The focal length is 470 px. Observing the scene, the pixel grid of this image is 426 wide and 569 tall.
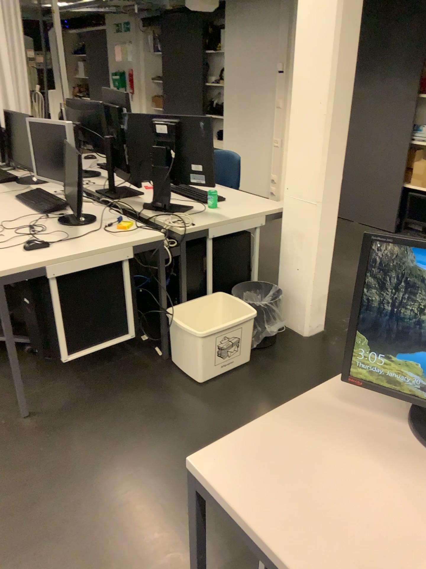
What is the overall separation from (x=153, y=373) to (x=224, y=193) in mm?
1249

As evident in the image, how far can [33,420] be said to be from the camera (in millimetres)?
2156

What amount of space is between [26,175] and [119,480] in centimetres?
235

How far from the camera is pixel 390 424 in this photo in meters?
1.08

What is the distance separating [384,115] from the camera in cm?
441

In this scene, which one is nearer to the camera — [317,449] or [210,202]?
[317,449]

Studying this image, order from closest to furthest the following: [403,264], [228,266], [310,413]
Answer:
[403,264] → [310,413] → [228,266]

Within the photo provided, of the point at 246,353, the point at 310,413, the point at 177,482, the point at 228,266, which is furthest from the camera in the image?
the point at 228,266

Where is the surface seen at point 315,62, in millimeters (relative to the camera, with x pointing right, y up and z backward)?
(500, 1047, -2297)

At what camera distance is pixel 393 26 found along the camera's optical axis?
13.6 feet

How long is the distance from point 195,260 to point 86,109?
1.52 metres

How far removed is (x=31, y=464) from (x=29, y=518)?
0.85ft

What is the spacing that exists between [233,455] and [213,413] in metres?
1.25

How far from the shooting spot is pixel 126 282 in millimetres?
2344

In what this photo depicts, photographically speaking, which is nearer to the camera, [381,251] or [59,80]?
[381,251]

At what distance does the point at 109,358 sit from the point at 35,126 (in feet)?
4.70

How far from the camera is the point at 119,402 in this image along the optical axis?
2.28 metres

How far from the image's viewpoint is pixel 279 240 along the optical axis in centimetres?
282

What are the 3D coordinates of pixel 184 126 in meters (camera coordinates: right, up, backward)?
(-0.15, 0.82, -2.57)

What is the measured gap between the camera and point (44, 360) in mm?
2447

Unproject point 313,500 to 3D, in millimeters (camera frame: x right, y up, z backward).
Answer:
(190, -418, -893)

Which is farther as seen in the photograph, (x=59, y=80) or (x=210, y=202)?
(x=59, y=80)

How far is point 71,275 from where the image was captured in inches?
85.3
